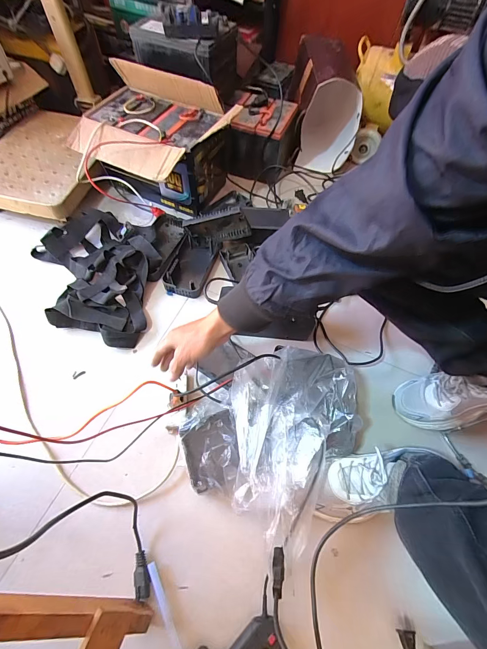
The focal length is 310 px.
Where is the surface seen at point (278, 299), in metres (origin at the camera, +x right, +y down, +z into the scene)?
(0.043, -0.031, 0.380)

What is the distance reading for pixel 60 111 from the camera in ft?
3.170

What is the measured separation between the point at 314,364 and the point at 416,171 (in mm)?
374

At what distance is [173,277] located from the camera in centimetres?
76.6

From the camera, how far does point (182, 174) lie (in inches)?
31.26

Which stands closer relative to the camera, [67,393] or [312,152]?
[67,393]

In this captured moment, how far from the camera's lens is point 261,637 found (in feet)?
1.502

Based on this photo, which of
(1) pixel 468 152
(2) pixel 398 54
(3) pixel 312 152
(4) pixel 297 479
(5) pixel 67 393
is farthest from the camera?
(3) pixel 312 152

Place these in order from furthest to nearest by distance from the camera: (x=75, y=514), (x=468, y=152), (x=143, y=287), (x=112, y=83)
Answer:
(x=112, y=83)
(x=143, y=287)
(x=75, y=514)
(x=468, y=152)

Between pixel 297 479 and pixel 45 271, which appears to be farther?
pixel 45 271

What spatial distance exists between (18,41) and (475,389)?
139.9 cm

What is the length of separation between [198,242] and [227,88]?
500mm

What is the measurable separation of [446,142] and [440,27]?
941 mm

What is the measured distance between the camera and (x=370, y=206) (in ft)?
0.850

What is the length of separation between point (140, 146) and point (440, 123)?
70.4 centimetres

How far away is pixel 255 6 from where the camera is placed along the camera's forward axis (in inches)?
40.01

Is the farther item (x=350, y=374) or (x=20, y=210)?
(x=20, y=210)

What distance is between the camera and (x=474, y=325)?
0.479 m

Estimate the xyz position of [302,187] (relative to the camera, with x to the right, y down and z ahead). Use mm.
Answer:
(192, -441, 998)

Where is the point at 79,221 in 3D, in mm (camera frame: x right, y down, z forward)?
(-424, -268, 803)

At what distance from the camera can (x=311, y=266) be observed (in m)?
0.334

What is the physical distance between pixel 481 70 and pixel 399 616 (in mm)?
707

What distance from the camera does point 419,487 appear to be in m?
0.421
